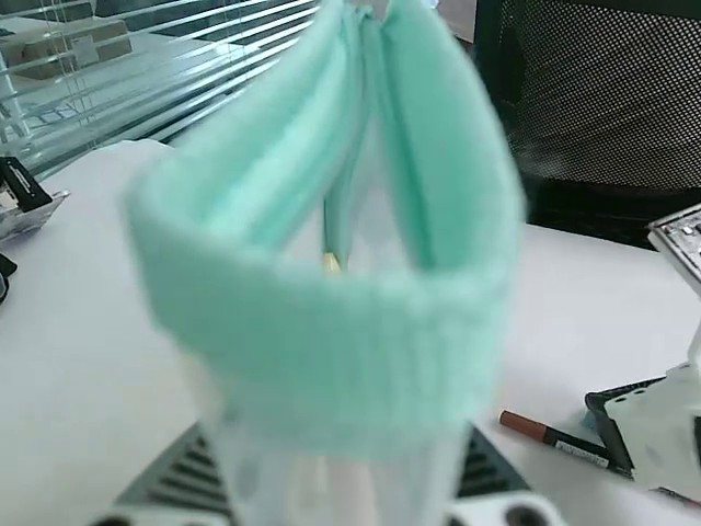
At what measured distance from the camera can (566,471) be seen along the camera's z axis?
0.28 m

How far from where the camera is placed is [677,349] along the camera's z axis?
1.167ft

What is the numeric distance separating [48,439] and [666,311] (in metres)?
0.44

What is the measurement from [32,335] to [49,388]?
0.06m

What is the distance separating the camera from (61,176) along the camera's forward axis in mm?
541

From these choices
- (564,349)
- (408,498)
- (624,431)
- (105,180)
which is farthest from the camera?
(105,180)

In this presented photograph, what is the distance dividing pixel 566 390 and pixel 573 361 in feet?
0.09

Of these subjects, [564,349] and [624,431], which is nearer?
[624,431]

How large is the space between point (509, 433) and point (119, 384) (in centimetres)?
24.6

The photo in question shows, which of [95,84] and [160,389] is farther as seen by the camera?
[95,84]

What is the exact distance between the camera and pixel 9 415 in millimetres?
298

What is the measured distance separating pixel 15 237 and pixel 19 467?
0.824ft

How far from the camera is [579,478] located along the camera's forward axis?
27.6cm

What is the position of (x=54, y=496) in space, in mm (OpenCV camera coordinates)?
(-156, 122, 259)

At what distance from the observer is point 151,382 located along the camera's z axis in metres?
0.32

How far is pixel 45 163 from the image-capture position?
616mm

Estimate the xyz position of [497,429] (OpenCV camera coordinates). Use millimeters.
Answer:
(88, 99, 299)

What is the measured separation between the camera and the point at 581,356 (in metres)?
0.35

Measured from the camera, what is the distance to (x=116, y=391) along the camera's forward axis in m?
0.32

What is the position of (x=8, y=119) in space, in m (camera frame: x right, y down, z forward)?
(-0.398, -0.167, 0.572)

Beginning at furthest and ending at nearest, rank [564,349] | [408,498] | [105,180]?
[105,180]
[564,349]
[408,498]

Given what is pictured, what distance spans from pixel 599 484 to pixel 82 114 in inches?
27.61

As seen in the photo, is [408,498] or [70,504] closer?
[408,498]
